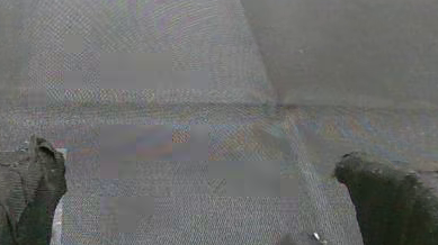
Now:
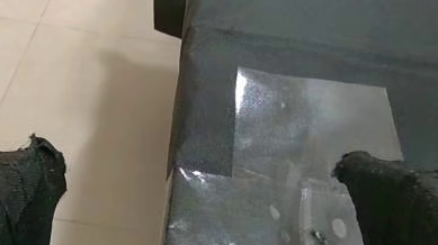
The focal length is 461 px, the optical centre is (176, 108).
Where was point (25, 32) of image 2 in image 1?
out of view
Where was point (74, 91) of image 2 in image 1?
out of view
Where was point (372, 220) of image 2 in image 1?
on the gripper
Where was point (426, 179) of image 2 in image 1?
on the gripper
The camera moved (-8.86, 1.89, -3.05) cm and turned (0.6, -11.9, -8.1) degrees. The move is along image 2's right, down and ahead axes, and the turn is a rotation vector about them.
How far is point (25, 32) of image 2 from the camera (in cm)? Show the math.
Same point in image 1: out of view, so can't triangulate
Depth by eye ≈ 110.2 cm
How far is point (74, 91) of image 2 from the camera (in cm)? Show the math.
Same point in image 1: out of view, so can't triangulate
Depth by eye ≈ 100.8 cm
